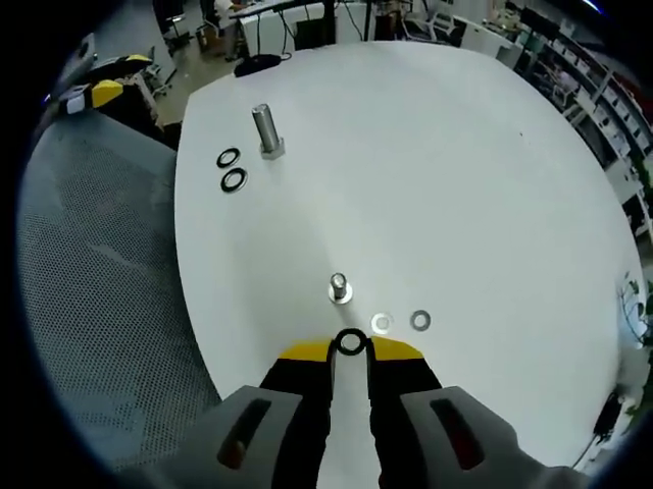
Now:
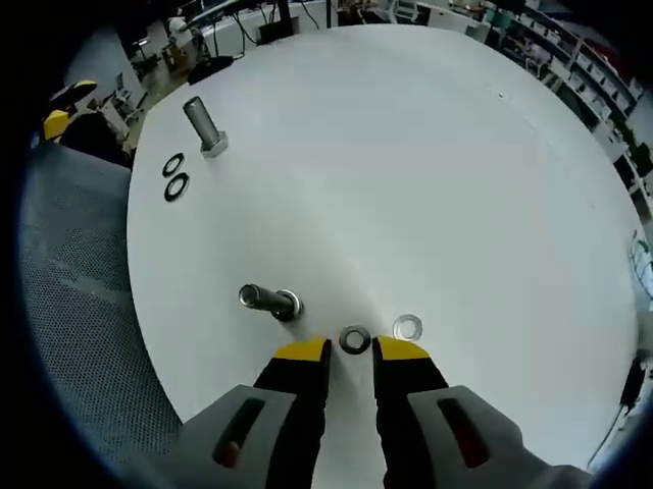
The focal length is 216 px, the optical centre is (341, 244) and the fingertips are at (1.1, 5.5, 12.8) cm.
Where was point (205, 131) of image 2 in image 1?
[268, 136]
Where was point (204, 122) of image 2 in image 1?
[269, 128]
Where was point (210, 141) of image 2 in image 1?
[271, 145]
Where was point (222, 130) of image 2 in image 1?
[281, 137]
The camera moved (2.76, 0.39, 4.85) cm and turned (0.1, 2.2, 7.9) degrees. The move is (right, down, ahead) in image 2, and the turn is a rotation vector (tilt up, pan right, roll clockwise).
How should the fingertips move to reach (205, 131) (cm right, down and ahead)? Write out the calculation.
In image 1: (268, 136)
Lens distortion: too large to triangulate
Estimated depth ≈ 16.0 cm
Right of the camera ≈ -13.4 cm
Down from the camera ≈ -11.1 cm
Offset = (right, down, depth) - fingertips = (-13.4, -11.1, 16.0) - (1.1, 5.5, 12.8) = (-14.5, -16.6, 3.2) cm
Would closing now pinch that exact spot? no
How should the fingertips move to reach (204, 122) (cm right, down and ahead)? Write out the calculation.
In image 1: (269, 128)
Lens distortion: too large to triangulate
Estimated depth ≈ 15.1 cm
Right of the camera ≈ -13.1 cm
Down from the camera ≈ -11.6 cm
Offset = (right, down, depth) - fingertips = (-13.1, -11.6, 15.1) - (1.1, 5.5, 12.8) = (-14.2, -17.1, 2.3) cm
Would closing now pinch that exact spot? no
